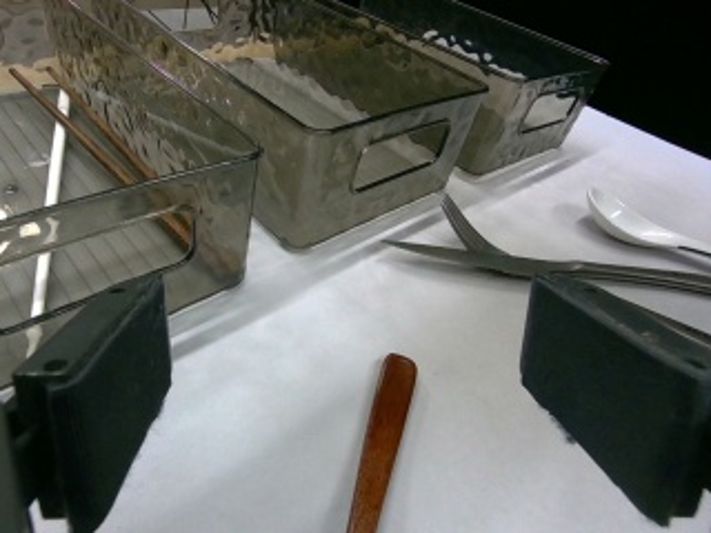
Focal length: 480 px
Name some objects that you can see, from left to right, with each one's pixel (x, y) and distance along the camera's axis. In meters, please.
1. white chopstick: [43, 265], 0.230 m
2. brown wooden chopstick: [176, 227], 0.262 m
3. transparent gray plastic bin: [354, 125], 0.235 m
4. transparent gray plastic bin: [538, 85], 0.333 m

